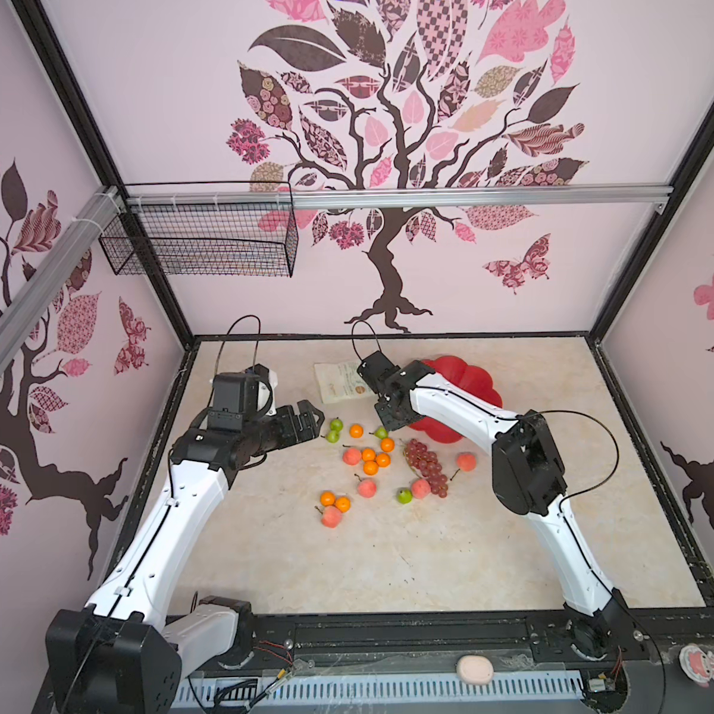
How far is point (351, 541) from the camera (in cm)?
87.6
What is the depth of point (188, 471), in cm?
51.7
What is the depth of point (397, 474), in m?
0.967
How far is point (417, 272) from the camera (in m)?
1.138
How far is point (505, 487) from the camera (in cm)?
61.3
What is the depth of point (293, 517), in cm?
90.7
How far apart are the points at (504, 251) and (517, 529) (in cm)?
66.4
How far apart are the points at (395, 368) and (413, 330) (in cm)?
46.4
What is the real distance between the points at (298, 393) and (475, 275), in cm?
55.9
